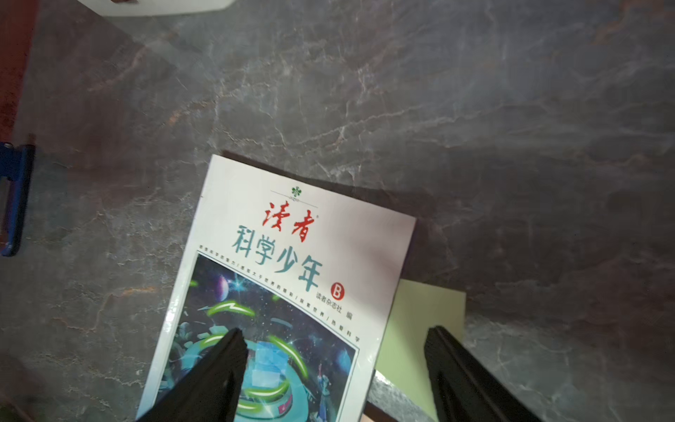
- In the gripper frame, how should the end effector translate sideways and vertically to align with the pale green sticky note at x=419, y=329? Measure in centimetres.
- Right: 5.5 cm / down: 4.6 cm
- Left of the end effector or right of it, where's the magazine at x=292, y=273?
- Left
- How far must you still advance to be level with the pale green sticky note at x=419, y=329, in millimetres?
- ~42 mm
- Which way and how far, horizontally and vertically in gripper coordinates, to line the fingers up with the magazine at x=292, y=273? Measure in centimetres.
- Left: 3.3 cm / down: 3.9 cm
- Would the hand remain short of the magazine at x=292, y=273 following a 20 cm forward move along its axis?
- Nope
